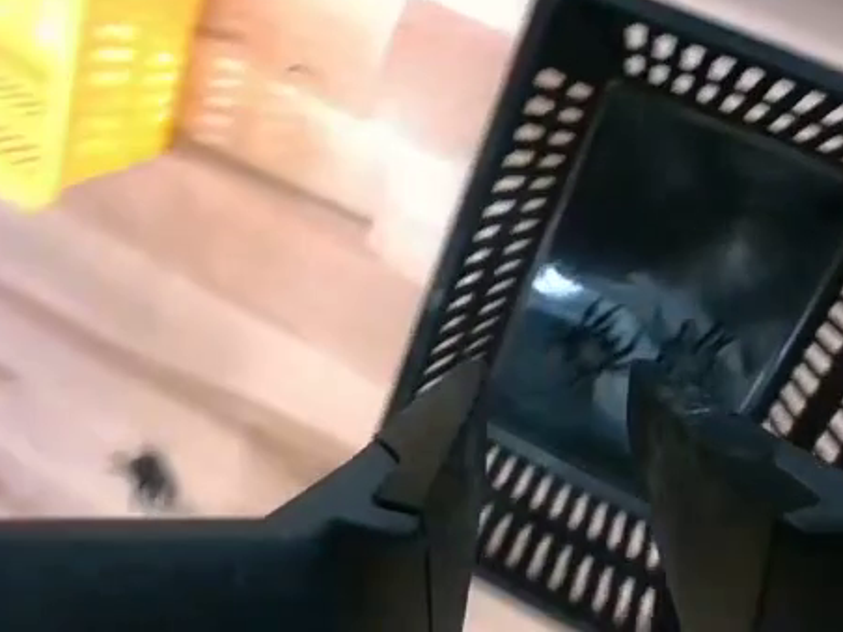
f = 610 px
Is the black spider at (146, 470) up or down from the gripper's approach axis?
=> Move down.
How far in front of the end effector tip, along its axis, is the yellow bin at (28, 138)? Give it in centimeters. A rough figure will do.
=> Still 10 centimeters.
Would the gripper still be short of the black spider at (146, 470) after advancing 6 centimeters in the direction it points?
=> yes
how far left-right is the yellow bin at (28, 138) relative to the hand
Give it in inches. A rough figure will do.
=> From here, 7 inches left.
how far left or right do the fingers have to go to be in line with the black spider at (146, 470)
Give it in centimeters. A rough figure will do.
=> 18 centimeters left, approximately.
